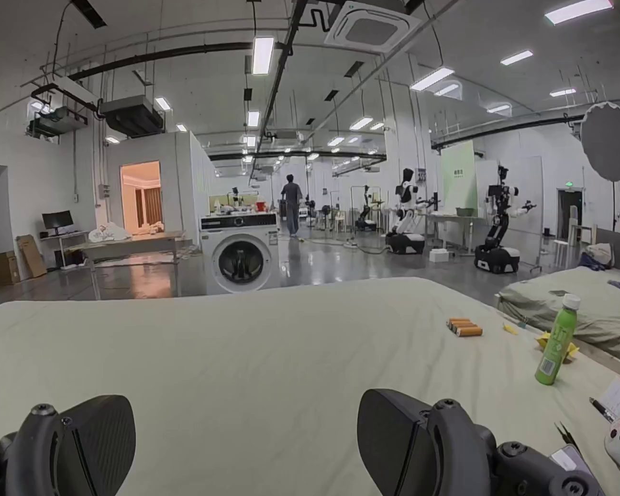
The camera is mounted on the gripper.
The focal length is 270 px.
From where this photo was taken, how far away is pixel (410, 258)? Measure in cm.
457.6
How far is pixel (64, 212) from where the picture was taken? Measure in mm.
4205
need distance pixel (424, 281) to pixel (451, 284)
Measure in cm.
227.2
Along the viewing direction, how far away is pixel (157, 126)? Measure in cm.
553.7
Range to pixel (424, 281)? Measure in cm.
111.1
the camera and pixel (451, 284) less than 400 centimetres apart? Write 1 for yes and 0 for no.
1
